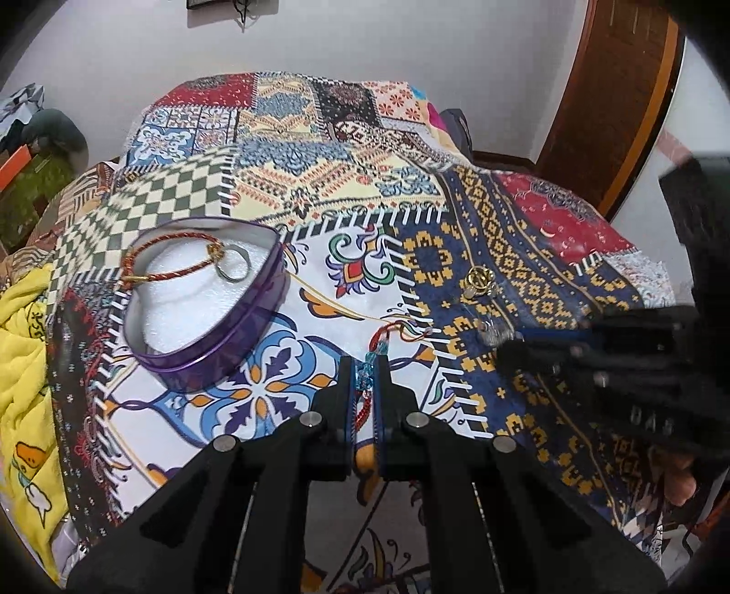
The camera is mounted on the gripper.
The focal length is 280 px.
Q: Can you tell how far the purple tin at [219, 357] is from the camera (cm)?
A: About 11.4 cm.
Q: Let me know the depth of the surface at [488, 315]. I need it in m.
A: About 0.184 m.
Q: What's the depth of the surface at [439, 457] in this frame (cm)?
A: About 6.3 cm.
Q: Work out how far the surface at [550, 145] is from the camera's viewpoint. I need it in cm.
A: About 152.2 cm.
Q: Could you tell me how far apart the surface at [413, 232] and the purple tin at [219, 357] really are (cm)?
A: About 15.3 cm.
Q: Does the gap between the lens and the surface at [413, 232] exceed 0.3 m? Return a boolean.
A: False
